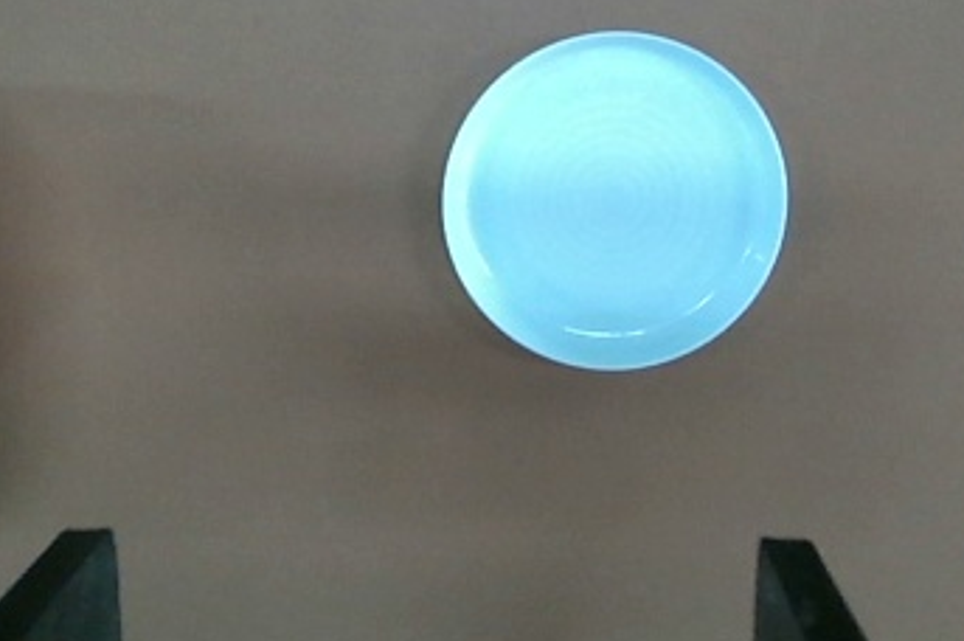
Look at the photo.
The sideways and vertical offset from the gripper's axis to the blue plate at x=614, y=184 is 7 centimeters right and 0 centimeters up.
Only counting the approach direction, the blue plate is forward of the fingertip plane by 43 centimeters.
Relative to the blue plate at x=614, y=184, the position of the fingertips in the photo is lower.
